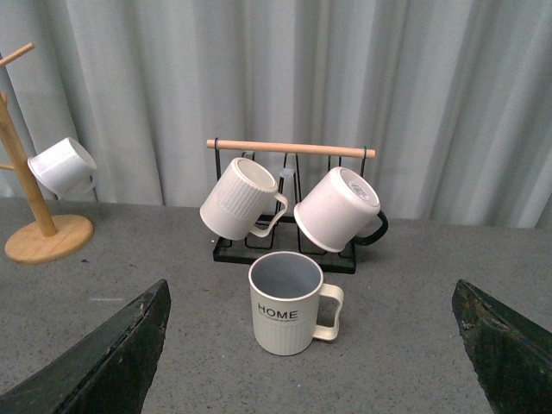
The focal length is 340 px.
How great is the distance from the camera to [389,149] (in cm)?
65.6

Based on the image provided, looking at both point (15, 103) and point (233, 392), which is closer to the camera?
point (233, 392)

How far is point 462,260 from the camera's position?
56.9 centimetres

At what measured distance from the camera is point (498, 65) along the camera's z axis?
554 millimetres

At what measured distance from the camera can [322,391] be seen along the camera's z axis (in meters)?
0.368

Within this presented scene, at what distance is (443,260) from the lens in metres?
0.566

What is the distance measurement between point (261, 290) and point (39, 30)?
1.799 ft

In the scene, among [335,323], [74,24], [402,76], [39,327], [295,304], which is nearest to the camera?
[295,304]

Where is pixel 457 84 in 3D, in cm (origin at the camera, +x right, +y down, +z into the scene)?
(29.8, -20.9, 56.0)

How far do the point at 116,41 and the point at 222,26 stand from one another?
0.559ft

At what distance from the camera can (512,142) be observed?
592 millimetres

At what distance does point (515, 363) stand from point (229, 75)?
0.581 m

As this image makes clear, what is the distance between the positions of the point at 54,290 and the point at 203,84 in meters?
0.390

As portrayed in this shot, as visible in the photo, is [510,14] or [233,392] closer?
[233,392]

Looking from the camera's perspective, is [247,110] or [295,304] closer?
[295,304]

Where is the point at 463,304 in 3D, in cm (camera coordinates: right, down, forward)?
(5.2, 2.6, 9.4)

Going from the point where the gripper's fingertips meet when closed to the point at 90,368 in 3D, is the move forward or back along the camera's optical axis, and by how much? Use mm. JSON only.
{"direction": "back", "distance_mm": 36}

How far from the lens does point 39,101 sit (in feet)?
1.947

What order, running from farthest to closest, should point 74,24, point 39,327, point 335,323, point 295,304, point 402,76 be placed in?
point 402,76, point 74,24, point 39,327, point 335,323, point 295,304

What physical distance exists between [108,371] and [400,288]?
0.495 meters

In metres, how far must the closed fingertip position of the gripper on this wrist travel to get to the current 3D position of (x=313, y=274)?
0.312

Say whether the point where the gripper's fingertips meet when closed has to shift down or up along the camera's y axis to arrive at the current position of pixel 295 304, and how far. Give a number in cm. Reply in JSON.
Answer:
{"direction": "down", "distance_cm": 7.5}

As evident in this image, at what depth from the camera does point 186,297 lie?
19.06 inches

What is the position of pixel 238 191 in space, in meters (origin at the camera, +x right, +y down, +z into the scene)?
(-0.051, -0.027, 0.464)

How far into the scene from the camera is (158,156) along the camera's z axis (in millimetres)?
675

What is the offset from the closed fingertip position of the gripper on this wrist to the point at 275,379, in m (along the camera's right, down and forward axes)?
(-0.009, 0.164, 0.280)

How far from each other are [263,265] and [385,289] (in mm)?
205
